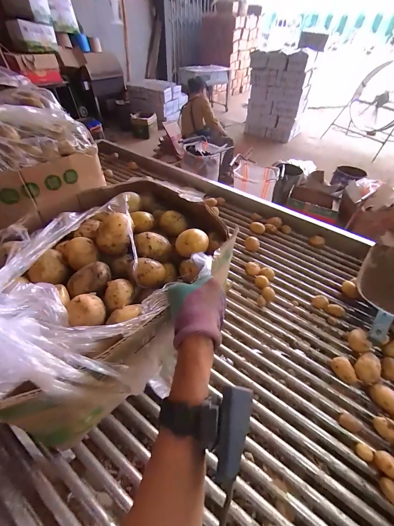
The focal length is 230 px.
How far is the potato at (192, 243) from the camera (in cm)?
41.9
